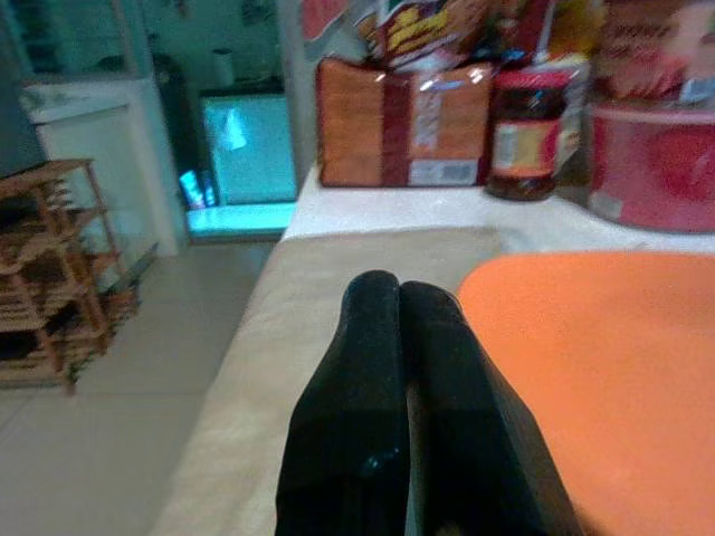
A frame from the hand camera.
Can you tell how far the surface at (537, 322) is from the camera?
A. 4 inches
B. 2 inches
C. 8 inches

C. 8 inches

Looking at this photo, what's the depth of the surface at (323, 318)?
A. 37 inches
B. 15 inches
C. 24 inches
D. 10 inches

D. 10 inches

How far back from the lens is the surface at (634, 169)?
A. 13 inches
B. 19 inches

A. 13 inches

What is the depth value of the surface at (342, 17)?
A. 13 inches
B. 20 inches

B. 20 inches

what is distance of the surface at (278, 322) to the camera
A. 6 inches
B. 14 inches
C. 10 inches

C. 10 inches

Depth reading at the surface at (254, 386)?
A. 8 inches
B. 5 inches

A. 8 inches

